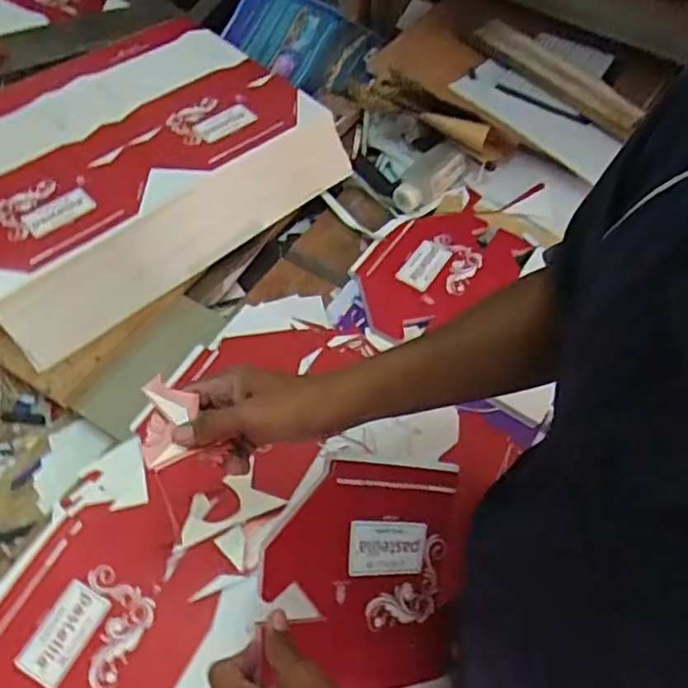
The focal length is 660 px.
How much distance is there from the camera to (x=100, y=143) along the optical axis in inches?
36.41

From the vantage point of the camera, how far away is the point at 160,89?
3.311 feet

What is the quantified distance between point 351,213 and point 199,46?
1.315 feet

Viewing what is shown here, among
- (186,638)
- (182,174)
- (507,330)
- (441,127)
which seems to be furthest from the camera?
(441,127)

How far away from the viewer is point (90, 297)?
0.849 metres

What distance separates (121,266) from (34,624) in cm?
43.7

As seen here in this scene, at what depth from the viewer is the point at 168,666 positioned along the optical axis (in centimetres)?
62.3

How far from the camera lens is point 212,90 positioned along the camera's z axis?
1.013 metres

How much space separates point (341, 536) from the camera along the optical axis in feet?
1.891

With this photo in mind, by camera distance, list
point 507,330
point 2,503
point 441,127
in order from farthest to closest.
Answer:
1. point 441,127
2. point 2,503
3. point 507,330

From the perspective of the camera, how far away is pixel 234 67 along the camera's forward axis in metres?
1.057

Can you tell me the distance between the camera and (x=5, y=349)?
0.831 m

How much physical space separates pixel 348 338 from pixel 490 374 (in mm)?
321

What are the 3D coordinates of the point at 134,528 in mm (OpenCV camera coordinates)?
(-222, 195, 694)

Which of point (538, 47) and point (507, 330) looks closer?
point (507, 330)

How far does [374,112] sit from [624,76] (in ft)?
1.335

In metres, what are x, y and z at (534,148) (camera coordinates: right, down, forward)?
(0.300, -0.307, 1.032)

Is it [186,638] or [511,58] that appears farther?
[511,58]

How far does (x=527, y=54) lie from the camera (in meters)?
1.112

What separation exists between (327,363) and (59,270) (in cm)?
35.6

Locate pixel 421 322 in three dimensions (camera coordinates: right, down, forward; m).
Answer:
(0.105, -0.030, 0.886)

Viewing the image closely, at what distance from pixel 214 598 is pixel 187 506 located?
4.04 inches
